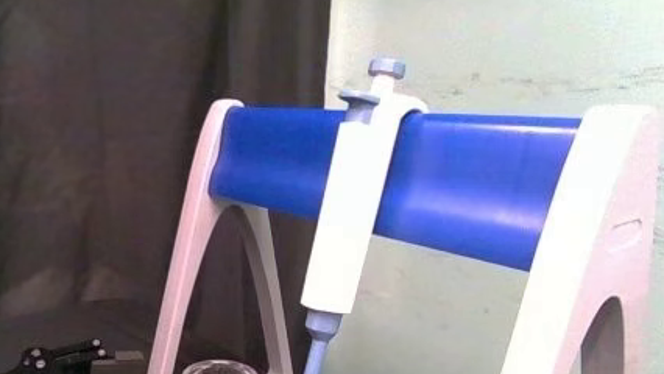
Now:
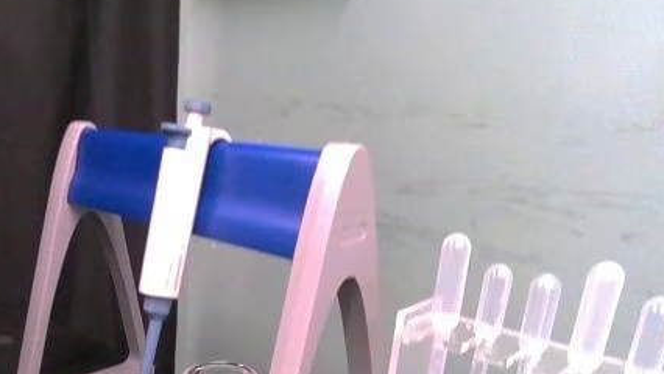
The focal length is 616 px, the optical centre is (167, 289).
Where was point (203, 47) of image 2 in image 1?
[358, 20]
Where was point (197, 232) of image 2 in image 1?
[377, 231]
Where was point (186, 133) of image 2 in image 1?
[373, 101]
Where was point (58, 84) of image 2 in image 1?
[194, 67]
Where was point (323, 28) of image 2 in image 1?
out of view
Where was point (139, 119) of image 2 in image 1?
[282, 103]
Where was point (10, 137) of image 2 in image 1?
[141, 126]
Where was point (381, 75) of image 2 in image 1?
[595, 37]
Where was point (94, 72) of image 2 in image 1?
[233, 52]
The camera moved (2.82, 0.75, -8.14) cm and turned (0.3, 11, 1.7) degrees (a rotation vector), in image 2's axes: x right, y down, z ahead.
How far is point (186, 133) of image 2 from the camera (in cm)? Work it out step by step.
Same point in image 1: (373, 101)
Lens distortion: small
Corrected for the turn = (373, 101) rotated by (-0.3, -11, -1.7) degrees = (243, 108)
Disparity in x = 243 - 186 = 57 px
Pixels from centre = 243 - 167 = 76 px
Depth = (focal length * move right - pixels from centre * move ahead) / disparity = (616 * 2.82 - 76 * (-8.14)) / 57 = (1737.12 - (-618.64)) / 57 = 2355.76 / 57 = 41.3 cm
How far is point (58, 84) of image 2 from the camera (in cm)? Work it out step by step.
Same point in image 1: (194, 67)
Lens distortion: small
Corrected for the turn = (194, 67) rotated by (-0.3, -11, -1.7) degrees = (68, 69)
Disparity in y = 69 - 84 = -15 px
Pixels from centre = 69 - 289 = -220 px
Depth = (focal length * move down - pixels from centre * move ahead) / disparity = (616 * 0.75 - (-220) * (-8.14)) / (-15) = (462 - 1790.8) / (-15) = -1328.8 / (-15) = 88.6 cm
